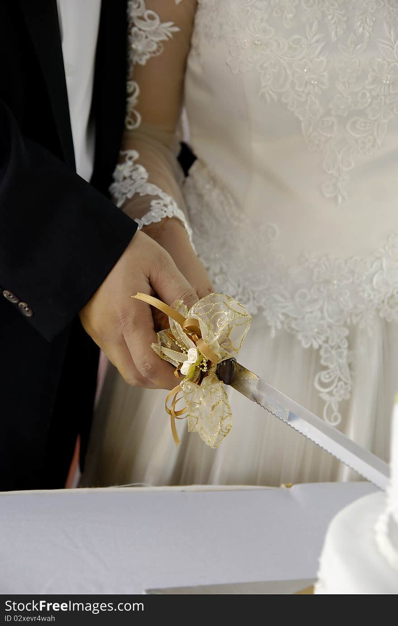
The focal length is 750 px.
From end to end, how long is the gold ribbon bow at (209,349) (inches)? I'd guess 4.6 in.
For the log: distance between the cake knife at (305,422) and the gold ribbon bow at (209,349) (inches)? Estimated: 3.7 in.
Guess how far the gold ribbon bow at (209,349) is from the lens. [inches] The gold ribbon bow at (209,349) sits about 23.0 in away.
